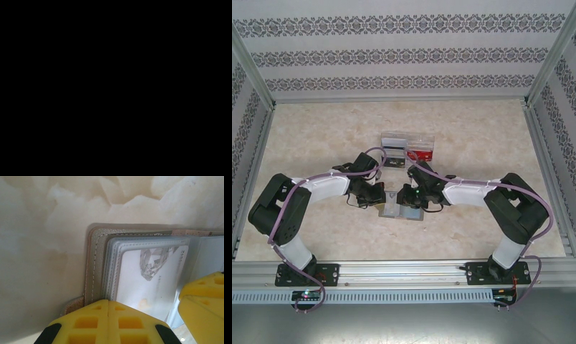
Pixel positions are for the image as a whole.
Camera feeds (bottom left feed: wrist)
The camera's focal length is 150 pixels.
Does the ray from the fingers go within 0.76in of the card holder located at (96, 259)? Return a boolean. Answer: False
